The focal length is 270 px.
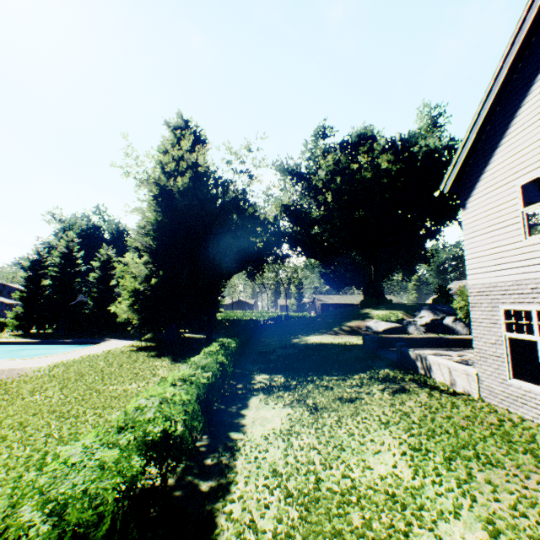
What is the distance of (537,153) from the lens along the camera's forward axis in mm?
6586

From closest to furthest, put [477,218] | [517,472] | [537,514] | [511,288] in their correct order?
1. [537,514]
2. [517,472]
3. [511,288]
4. [477,218]

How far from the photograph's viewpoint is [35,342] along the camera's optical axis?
28.6 metres

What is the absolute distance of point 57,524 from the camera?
115 inches

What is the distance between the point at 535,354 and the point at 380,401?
4933 millimetres

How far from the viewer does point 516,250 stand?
7133mm

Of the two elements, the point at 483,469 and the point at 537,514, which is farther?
the point at 483,469

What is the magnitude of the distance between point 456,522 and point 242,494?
11.5 ft

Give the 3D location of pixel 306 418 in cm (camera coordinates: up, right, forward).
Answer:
(-446, 111, 814)

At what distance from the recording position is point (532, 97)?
672 cm

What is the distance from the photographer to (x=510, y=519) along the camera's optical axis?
3873 mm

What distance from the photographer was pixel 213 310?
28969 millimetres

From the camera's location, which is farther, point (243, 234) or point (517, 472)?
point (243, 234)

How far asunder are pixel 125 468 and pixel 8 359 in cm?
2254

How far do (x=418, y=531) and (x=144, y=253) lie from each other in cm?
2928

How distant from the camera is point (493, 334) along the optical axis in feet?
25.8

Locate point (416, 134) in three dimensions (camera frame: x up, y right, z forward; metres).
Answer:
(18.56, 20.06, 37.00)

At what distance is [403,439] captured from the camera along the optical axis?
612 centimetres

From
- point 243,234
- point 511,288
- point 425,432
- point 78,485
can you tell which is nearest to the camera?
point 78,485

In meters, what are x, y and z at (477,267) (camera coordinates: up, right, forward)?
(0.07, 6.51, 8.45)

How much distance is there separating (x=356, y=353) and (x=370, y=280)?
32.1m

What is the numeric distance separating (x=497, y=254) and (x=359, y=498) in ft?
23.9
